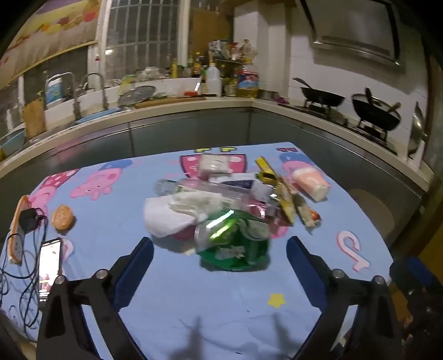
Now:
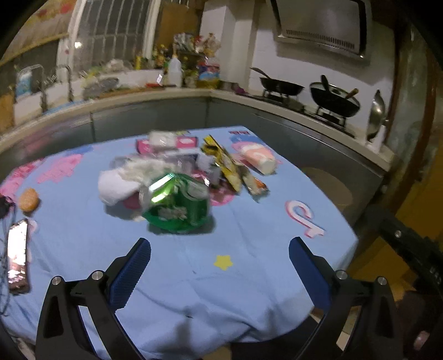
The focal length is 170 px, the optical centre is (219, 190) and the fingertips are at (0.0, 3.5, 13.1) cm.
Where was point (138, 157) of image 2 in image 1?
[190, 185]
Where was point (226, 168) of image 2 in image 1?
[283, 200]
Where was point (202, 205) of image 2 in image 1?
[263, 246]
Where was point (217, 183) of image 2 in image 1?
[273, 214]
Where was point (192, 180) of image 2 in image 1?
[252, 218]
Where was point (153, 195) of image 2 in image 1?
[210, 234]
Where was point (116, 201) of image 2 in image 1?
[166, 234]
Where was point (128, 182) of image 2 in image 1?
[180, 215]
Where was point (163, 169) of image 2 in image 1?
[221, 204]
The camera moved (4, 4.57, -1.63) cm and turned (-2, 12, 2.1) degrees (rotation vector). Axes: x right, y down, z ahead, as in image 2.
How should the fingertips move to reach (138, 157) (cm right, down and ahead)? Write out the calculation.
In image 1: (190, 185)
Lens distortion: too large to triangulate
Depth ≈ 28.7 cm
Right of the camera ≈ -15.0 cm
Down from the camera ≈ -6.1 cm
Offset = (right, down, depth) − fingertips = (-15.0, -6.1, 28.7) − (0.0, 3.5, 13.1) = (-15.0, -9.6, 15.6) cm
Between the fingers? no
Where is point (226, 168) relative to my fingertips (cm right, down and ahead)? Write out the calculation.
In image 1: (283, 200)
Lens distortion: small
Corrected for the turn = (283, 200) rotated by (2, -12, -2.1) degrees = (245, 192)
Parallax in y = 192 − 168 = 24 px
Pixels from centre = 192 − 190 = 2 px
Depth = (focal length × move down − pixels from centre × move ahead) / parallax = (170 × 4.57 − 2 × (-1.63)) / 24 = (776.9 − (-3.26)) / 24 = 780.16 / 24 = 32.5 cm
Right of the camera = (x − centre x) × depth / focal length = (226 − 219) × 32.5 / 170 = 1.3 cm
Down from the camera = (y − centre y) × depth / focal length = (168 − 190) × 32.5 / 170 = -4.2 cm
Offset = (right, down, depth) − fingertips = (1.3, -4.2, 32.5) − (0.0, 3.5, 13.1) = (1.3, -7.7, 19.4) cm
Between the fingers? no
